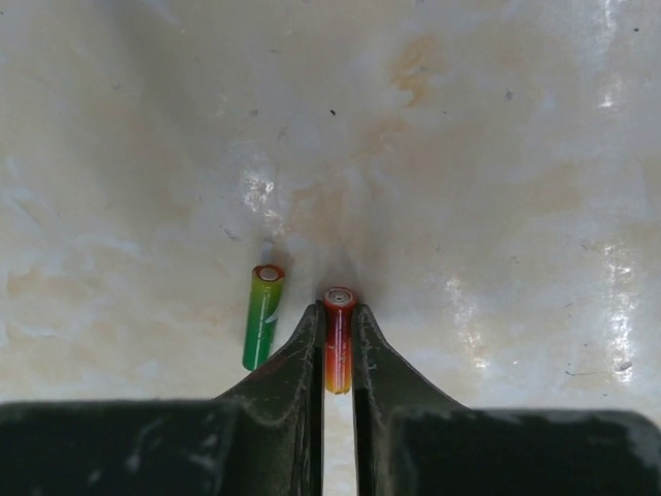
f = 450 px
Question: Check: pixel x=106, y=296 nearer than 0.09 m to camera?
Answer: no

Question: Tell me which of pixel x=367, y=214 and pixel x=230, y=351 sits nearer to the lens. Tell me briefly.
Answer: Out of pixel x=367, y=214 and pixel x=230, y=351, closest to the camera is pixel x=367, y=214.

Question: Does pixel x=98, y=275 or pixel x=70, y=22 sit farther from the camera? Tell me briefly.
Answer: Of the two, pixel x=98, y=275 and pixel x=70, y=22, the farther is pixel x=98, y=275.

